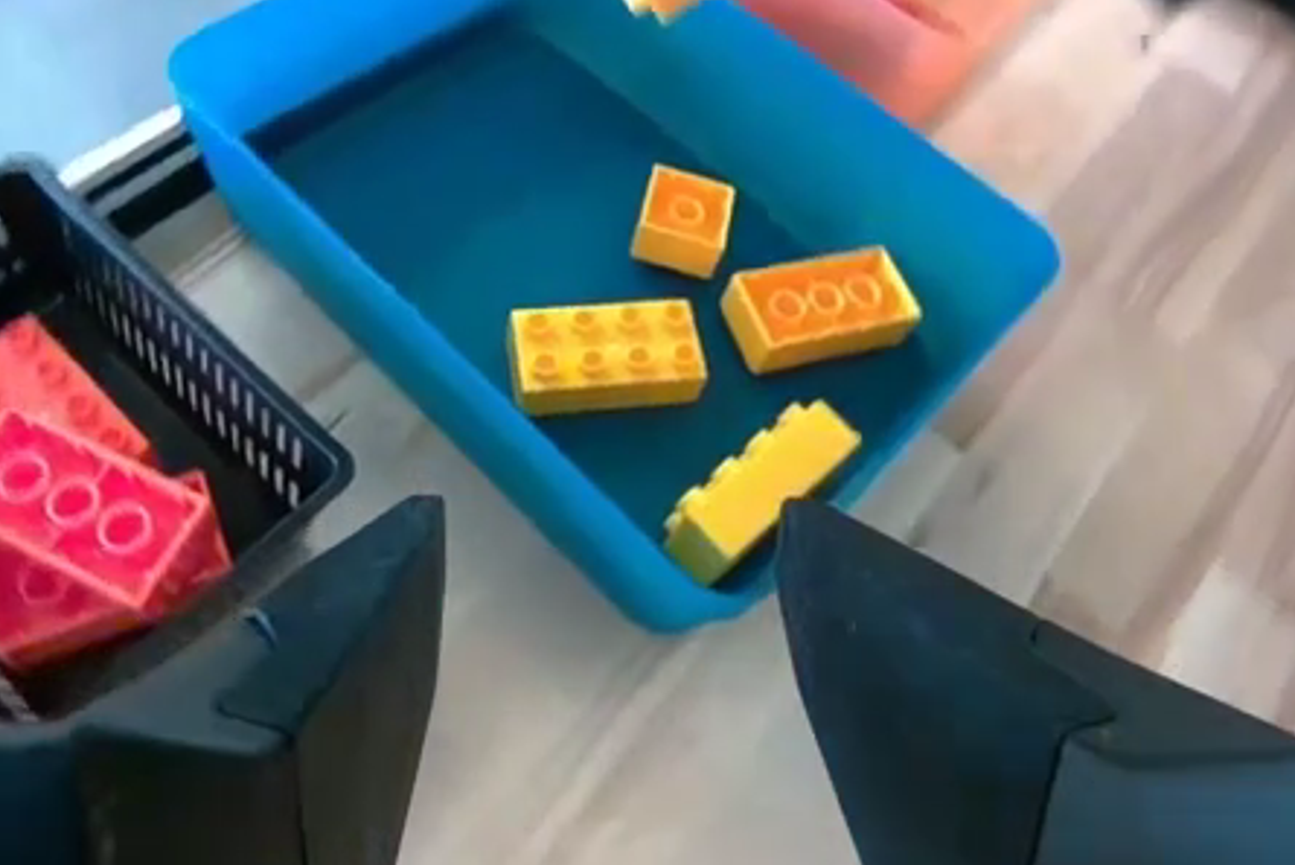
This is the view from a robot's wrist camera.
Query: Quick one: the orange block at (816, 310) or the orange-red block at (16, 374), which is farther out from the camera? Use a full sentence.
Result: Looking at the orange-red block at (16, 374) and the orange block at (816, 310), the one further back is the orange block.
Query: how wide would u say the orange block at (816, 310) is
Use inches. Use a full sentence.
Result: Measured across, the orange block at (816, 310) comes to 1.5 in.
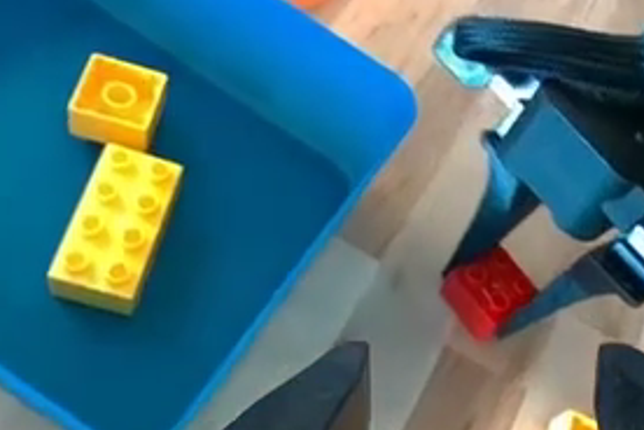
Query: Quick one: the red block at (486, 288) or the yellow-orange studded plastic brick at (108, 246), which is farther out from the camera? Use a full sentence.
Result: Looking at the yellow-orange studded plastic brick at (108, 246) and the red block at (486, 288), the one further back is the red block.
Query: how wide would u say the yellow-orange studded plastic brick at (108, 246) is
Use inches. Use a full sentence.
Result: Measured across, the yellow-orange studded plastic brick at (108, 246) comes to 1.3 in.
